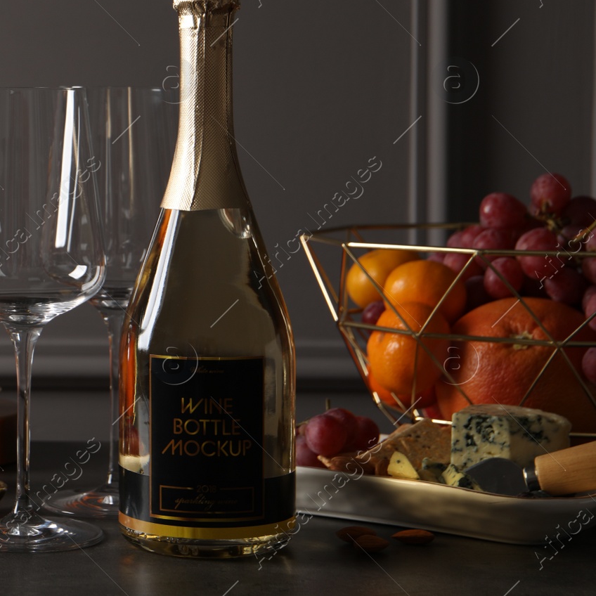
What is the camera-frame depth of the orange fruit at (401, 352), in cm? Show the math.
Opposite edges: (409, 301), (409, 399)
Physical size across the line of sight ≈ 5.3 cm
Apparent size = 399 - 301 = 98 px
Focal length ≈ 2460 px
Depth = focal length × physical size / apparent size = 2460 × 5.3 / 98 = 133.0 cm
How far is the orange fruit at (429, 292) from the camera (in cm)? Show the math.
Opposite edges: (389, 274), (466, 302)
Physical size across the line of sight ≈ 4.5 cm
Apparent size = √((466 - 389)² + (302 - 274)²) = 82 px
Depth = focal length × physical size / apparent size = 2460 × 4.5 / 82 = 135.0 cm
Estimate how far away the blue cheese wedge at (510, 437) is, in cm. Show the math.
Opposite edges: (451, 437), (570, 431)
Physical size across the line of sight ≈ 6.2 cm
Apparent size = √((570 - 451)² + (437 - 431)²) = 119 px
Depth = focal length × physical size / apparent size = 2460 × 6.2 / 119 = 128.2 cm
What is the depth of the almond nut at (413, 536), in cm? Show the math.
Opposite edges: (392, 536), (434, 536)
Physical size across the line of sight ≈ 2.1 cm
Apparent size = 434 - 392 = 42 px
Depth = focal length × physical size / apparent size = 2460 × 2.1 / 42 = 123.0 cm
